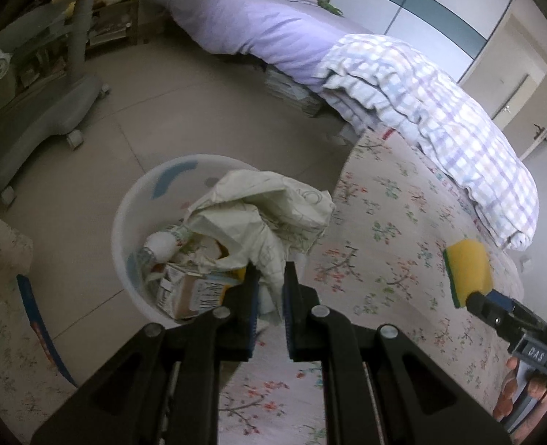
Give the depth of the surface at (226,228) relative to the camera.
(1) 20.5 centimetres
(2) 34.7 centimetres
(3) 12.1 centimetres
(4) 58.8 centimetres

3

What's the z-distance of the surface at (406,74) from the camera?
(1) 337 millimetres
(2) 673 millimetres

1

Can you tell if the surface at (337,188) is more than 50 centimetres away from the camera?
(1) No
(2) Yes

1

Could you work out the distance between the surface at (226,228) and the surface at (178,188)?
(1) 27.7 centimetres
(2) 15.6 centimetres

2

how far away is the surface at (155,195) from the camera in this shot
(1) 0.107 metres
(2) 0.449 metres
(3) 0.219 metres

3

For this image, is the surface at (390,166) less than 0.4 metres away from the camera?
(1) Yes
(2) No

1

